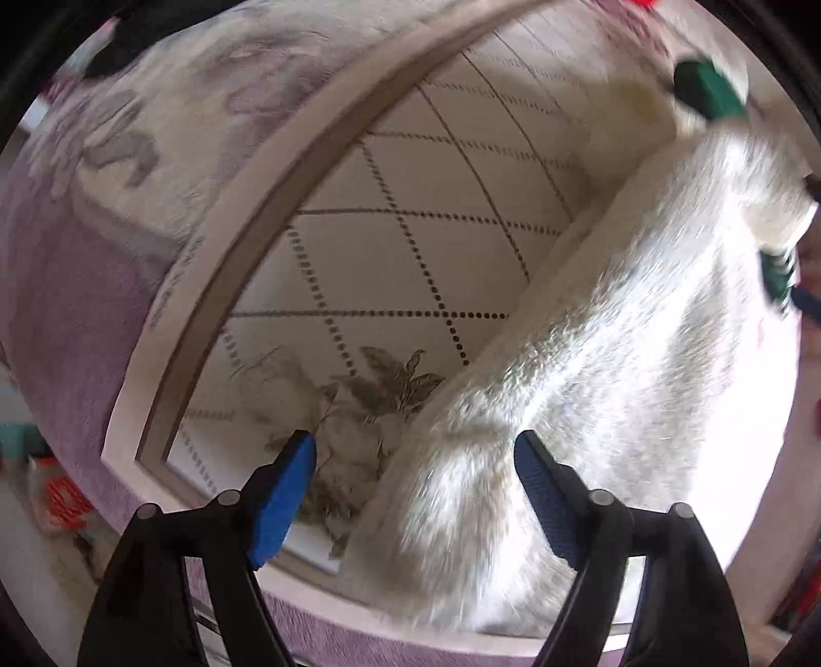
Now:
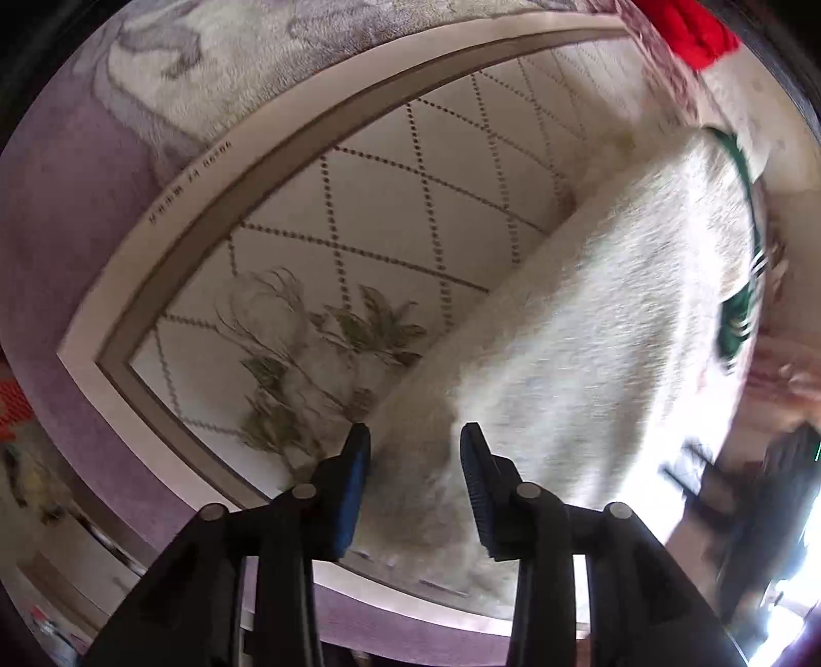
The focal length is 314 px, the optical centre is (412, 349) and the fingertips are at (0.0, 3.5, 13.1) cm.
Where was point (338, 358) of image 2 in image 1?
[358, 425]
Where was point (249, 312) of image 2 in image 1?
[260, 398]
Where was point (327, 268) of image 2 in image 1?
[323, 338]
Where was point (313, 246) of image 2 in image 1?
[304, 319]
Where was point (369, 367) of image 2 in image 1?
[390, 427]
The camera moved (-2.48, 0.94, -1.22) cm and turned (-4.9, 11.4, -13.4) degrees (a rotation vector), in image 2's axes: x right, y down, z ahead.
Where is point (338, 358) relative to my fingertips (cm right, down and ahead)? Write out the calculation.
Same point in image 1: (358, 425)
Lens distortion: small
Corrected for the turn = (358, 425) rotated by (4.9, -11.4, 13.4) degrees = (278, 378)
Parallax in x = 278 - 338 = -60 px
Pixels from centre = 278 - 412 = -134 px
Depth = (focal length × move right - pixels from centre × move ahead) / parallax = (314 × (-2.48) - (-134) × (-1.22)) / (-60) = (-778.72 - 163.48) / (-60) = -942.2 / (-60) = 15.7 cm
Right of the camera = (x - centre x) × depth / focal length = (338 - 412) × 15.7 / 314 = -3.7 cm
Down from the camera = (y - centre y) × depth / focal length = (358 - 349) × 15.7 / 314 = 0.4 cm
From the fingertips = (right, down, depth) - fingertips = (-3.7, 0.4, 15.7) - (0.0, 3.5, 13.1) = (-3.7, -3.1, 2.6) cm
Between the fingers? no
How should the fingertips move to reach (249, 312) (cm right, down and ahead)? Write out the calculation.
Same point in image 1: (260, 398)
Lens distortion: significant, but it mostly cancels in the depth
Corrected for the turn = (260, 398) rotated by (4.9, -11.4, 13.4) degrees = (170, 327)
Parallax in x = 170 - 249 = -79 px
Pixels from centre = 170 - 412 = -242 px
Depth = (focal length × move right - pixels from centre × move ahead) / parallax = (314 × (-2.48) - (-242) × (-1.22)) / (-79) = (-778.72 - 295.24) / (-79) = -1073.96 / (-79) = 13.6 cm
Right of the camera ≈ -7.9 cm
Down from the camera ≈ -1.7 cm
From the fingertips = (right, down, depth) - fingertips = (-7.9, -1.7, 13.6) - (0.0, 3.5, 13.1) = (-7.9, -5.2, 0.5) cm
Between the fingers? no
